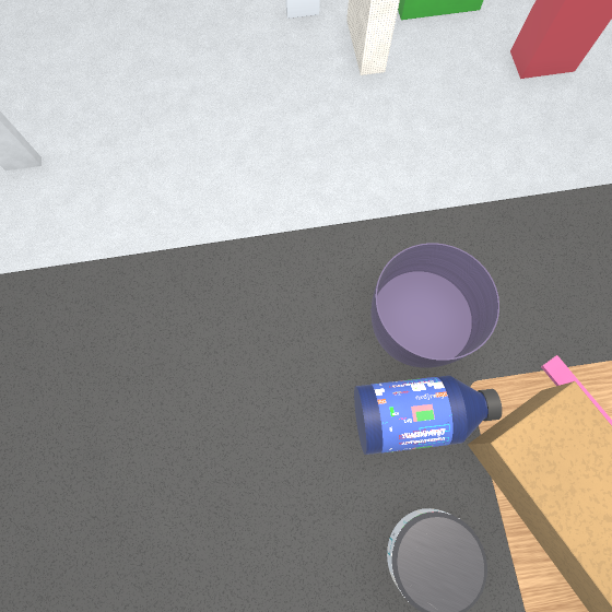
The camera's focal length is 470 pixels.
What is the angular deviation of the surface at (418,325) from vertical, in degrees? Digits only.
90

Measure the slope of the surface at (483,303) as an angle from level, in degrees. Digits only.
87

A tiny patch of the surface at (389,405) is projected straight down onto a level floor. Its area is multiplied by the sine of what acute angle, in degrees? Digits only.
77

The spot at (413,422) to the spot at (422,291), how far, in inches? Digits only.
6

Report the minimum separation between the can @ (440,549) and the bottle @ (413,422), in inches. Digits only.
2

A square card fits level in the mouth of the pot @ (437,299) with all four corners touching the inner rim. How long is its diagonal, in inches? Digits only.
5

